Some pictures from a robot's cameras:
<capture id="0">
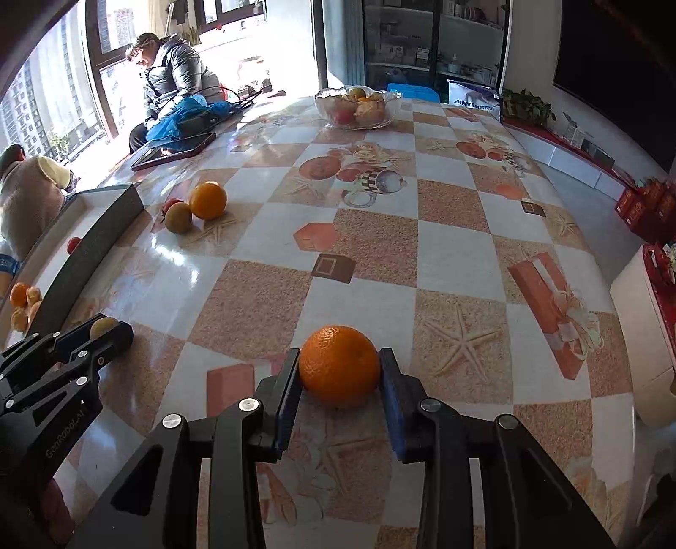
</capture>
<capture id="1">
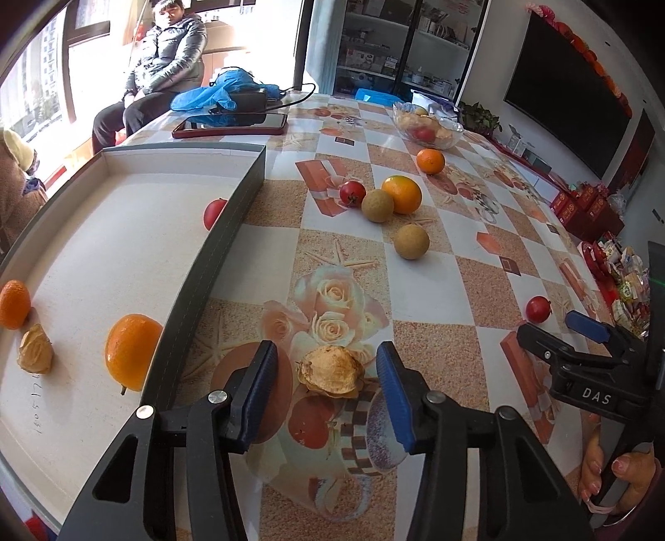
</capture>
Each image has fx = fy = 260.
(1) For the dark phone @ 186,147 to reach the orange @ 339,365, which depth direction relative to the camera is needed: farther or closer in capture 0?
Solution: closer
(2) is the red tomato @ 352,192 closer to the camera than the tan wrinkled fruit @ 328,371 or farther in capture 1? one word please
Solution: farther
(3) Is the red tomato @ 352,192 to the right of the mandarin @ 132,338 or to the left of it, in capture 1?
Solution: right
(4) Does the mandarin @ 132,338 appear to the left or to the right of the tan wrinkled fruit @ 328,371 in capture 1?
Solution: left
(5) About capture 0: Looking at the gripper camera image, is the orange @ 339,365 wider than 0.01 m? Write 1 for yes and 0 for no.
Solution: 1
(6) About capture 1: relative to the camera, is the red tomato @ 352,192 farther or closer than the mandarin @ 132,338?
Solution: farther
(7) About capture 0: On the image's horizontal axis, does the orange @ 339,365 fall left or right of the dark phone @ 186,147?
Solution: right
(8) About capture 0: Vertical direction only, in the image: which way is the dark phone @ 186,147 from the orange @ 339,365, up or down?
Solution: up
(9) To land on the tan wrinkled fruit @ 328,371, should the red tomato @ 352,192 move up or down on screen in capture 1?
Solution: down
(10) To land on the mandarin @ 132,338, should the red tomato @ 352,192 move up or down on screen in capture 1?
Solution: down
